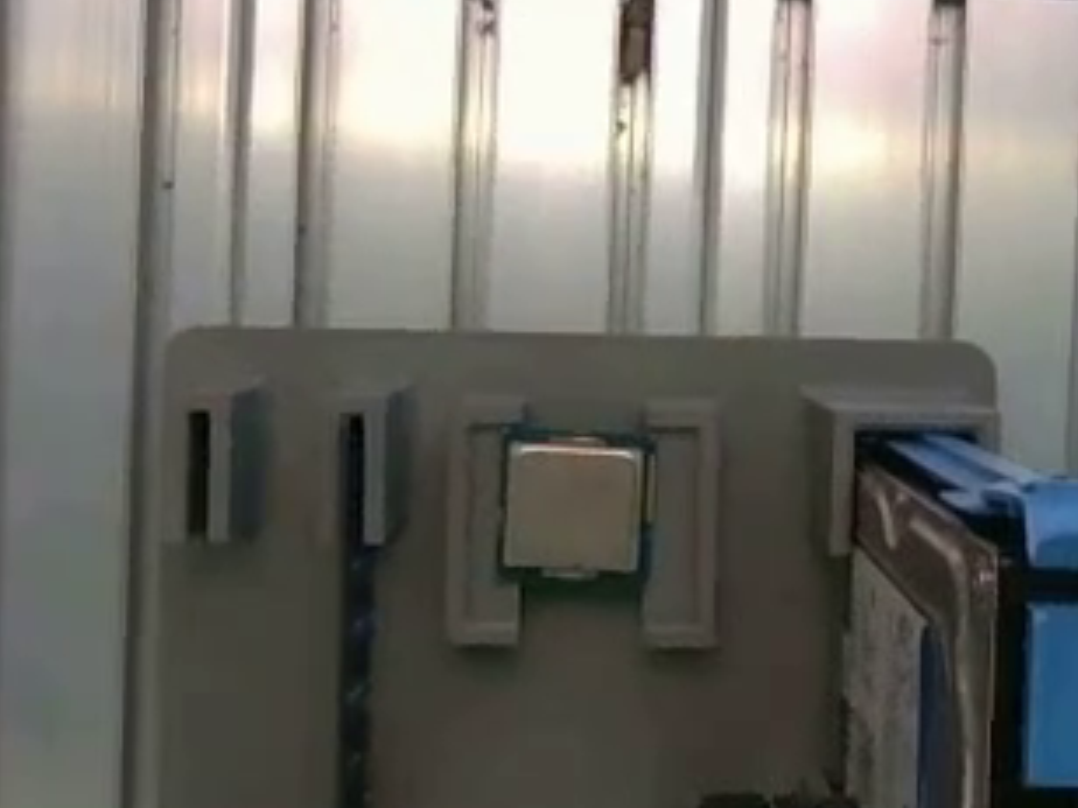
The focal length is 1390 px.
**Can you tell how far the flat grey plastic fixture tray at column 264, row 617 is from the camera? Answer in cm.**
Roughly 34.4 cm from the viewpoint.

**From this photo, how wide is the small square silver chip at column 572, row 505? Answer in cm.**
It measures about 3.3 cm.

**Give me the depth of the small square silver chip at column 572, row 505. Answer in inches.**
Around 13.1 in.

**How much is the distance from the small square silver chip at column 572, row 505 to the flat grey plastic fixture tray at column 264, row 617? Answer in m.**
That's roughly 0.084 m.

